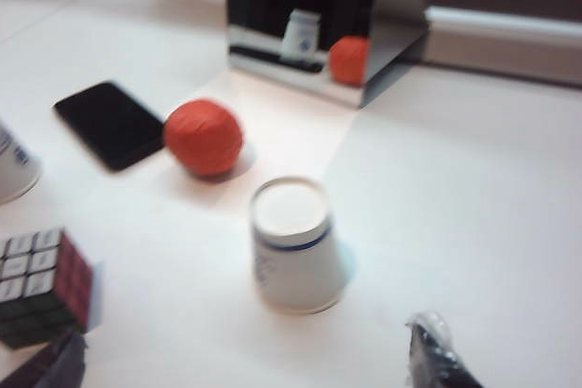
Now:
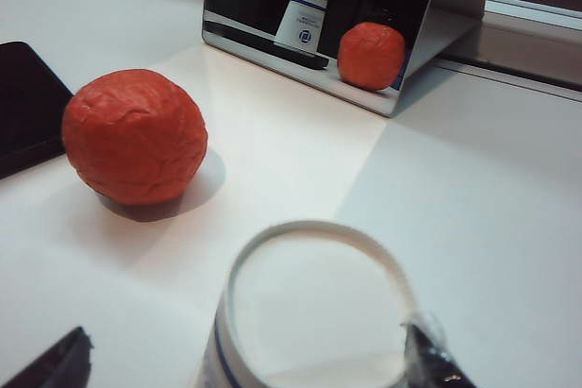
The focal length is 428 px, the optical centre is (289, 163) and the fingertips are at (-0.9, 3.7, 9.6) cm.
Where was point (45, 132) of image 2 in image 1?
[145, 139]
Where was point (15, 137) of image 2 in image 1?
[129, 143]
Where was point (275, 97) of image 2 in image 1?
[284, 100]
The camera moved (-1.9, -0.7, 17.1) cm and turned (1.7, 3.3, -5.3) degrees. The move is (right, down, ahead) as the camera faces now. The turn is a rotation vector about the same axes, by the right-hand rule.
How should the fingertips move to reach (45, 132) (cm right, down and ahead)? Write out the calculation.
Same point in image 1: (145, 139)
Lens distortion: small
Without the rotation = (145, 139) rotated by (-1.7, -3.3, 5.3) degrees = (120, 137)
Disparity in x = 120 - 45 = 75 px
Pixels from centre = 120 - 289 = -169 px
Depth = (focal length · move right - pixels from centre · move ahead) / disparity = (428 · (-1.9) - (-169) · 17.1) / 75 = (-813.2 - (-2889.9)) / 75 = 2076.7 / 75 = 27.7 cm
Right of the camera ≈ -15.6 cm
Down from the camera ≈ -2.0 cm
From the fingertips = (right, down, depth) - fingertips = (-15.6, -2.0, 27.7) - (-0.9, 3.7, 9.6) = (-14.7, -5.7, 18.1) cm
If I closed now, would that point be between the fingertips? no
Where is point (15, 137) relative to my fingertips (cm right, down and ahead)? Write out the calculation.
Same point in image 1: (129, 143)
Lens distortion: small
Without the rotation = (129, 143) rotated by (-1.7, -3.3, 5.3) degrees = (103, 139)
Disparity in x = 103 - 15 = 88 px
Pixels from centre = 103 - 289 = -186 px
Depth = (focal length · move right - pixels from centre · move ahead) / disparity = (428 · (-1.9) - (-186) · 17.1) / 88 = (-813.2 - (-3180.6)) / 88 = 2367.4 / 88 = 26.9 cm
Right of the camera = (x - centre x) · depth / focal length = (15 - 289) · 26.9 / 428 = -17.2 cm
Down from the camera = (y - centre y) · depth / focal length = (137 - 163) · 26.9 / 428 = -1.6 cm
From the fingertips = (right, down, depth) - fingertips = (-17.2, -1.6, 26.9) - (-0.9, 3.7, 9.6) = (-16.3, -5.3, 17.3) cm
If I closed now, would that point be between the fingertips? no
